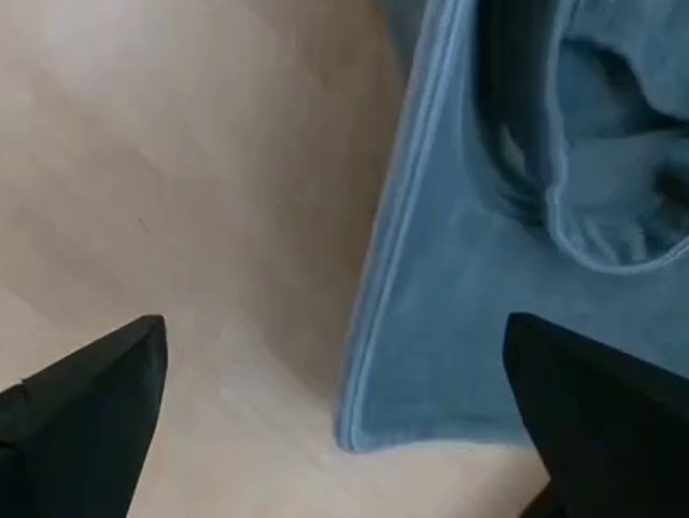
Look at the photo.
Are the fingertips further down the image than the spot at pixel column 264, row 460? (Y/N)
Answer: N
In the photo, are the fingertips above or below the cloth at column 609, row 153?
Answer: below
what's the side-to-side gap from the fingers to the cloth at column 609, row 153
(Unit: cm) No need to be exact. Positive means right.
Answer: 9
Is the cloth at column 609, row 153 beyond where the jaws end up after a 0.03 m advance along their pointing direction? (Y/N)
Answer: Y
